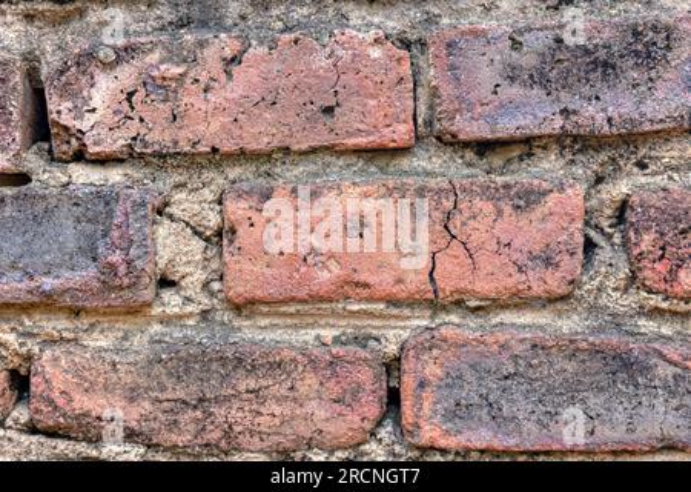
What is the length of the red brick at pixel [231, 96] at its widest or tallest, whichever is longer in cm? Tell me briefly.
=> Looks like 21.8 centimetres.
